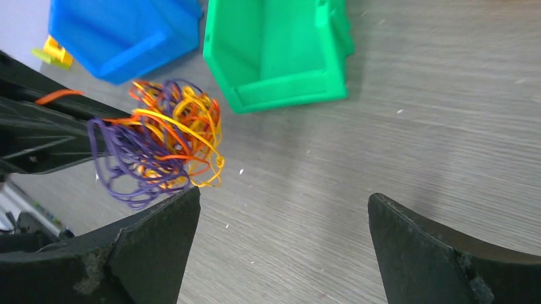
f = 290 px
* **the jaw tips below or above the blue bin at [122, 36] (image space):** below
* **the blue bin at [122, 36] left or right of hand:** left
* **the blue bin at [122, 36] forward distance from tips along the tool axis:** 33.7 centimetres
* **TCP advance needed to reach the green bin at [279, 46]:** 22.5 centimetres
